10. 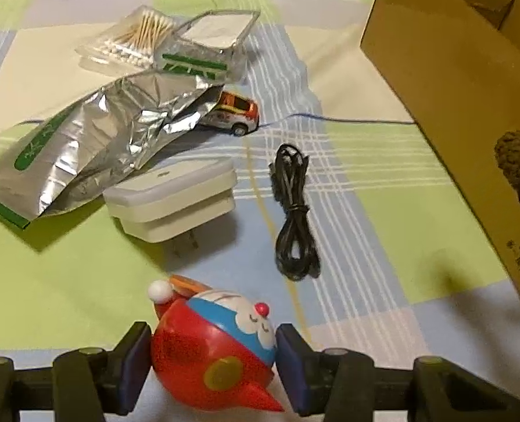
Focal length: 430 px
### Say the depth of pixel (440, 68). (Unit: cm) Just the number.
35.0

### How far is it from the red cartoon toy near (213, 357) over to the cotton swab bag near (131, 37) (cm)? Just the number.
33.1

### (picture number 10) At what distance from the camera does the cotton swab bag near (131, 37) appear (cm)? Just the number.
36.6

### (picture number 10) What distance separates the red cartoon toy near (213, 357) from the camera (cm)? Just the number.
12.8

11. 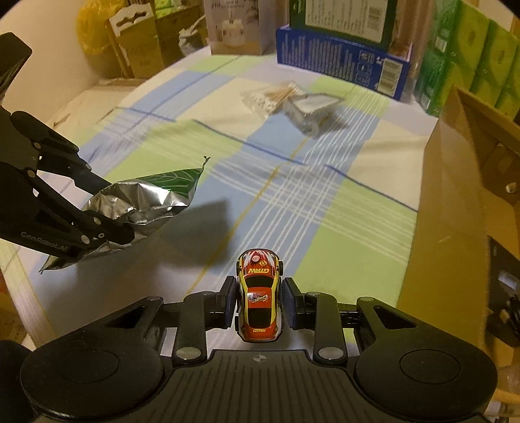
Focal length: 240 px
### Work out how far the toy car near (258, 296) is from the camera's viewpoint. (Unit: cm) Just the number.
13.4

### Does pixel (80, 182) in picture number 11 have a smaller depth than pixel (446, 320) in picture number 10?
yes

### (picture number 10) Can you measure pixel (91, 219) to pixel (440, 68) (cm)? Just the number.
31.3

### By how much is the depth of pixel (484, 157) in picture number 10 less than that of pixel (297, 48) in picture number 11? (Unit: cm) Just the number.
8.9

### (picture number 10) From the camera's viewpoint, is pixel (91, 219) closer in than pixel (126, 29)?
yes

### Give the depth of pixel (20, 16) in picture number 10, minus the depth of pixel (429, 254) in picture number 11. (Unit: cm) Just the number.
22.1

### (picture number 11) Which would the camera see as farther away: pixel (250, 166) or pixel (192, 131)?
pixel (192, 131)

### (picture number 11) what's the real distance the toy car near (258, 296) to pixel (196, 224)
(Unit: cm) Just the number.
14.5

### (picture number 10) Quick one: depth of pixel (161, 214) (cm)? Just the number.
21.3

